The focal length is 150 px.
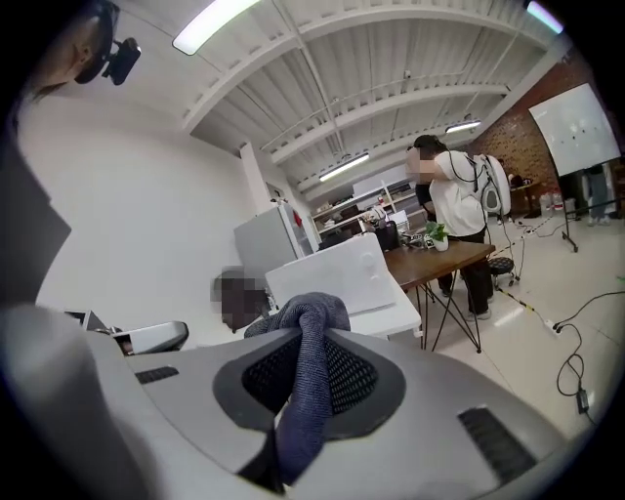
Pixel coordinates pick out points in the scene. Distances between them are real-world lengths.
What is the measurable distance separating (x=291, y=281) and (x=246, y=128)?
88.15 inches

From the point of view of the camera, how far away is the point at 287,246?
1185 mm

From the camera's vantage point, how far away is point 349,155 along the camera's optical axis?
2.574 meters

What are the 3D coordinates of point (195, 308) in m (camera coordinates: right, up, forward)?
(-0.787, -0.387, 0.796)

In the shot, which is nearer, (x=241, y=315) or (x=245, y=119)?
(x=241, y=315)

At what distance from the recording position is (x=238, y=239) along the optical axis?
126.1 cm

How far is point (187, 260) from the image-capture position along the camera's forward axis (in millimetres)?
858

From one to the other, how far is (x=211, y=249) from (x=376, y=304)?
1.238 metres

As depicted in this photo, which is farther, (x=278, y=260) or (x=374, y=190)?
(x=374, y=190)

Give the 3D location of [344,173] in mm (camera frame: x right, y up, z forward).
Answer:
(864, 2166, 3828)

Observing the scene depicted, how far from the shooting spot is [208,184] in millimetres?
1224

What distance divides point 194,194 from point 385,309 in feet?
5.196

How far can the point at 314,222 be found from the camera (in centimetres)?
381.3

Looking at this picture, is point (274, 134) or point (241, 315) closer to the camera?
point (241, 315)

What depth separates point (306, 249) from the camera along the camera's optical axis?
53.30 inches

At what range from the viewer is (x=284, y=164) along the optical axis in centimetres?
280.9

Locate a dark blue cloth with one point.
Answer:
(301, 411)

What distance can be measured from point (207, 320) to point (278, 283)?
2.439 feet
